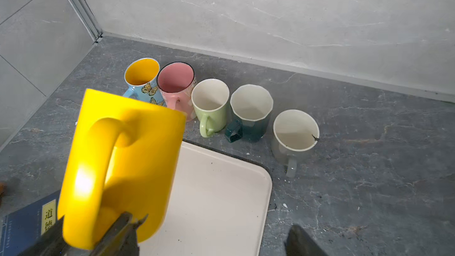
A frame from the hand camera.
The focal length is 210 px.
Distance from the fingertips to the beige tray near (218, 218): 36 centimeters.
